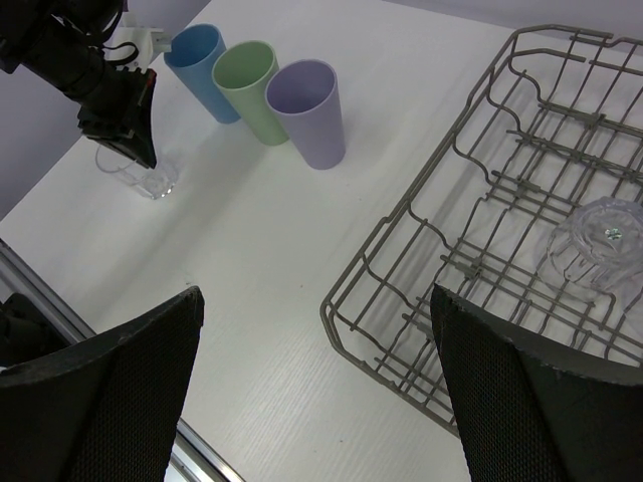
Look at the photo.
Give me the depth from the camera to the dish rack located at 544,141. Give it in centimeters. 48 centimeters
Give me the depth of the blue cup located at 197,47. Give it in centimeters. 58 centimeters
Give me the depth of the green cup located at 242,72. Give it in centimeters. 54 centimeters
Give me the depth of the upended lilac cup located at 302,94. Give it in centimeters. 51 centimeters
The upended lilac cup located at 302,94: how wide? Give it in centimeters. 7 centimeters
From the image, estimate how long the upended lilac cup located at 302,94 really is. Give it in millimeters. 136 millimeters
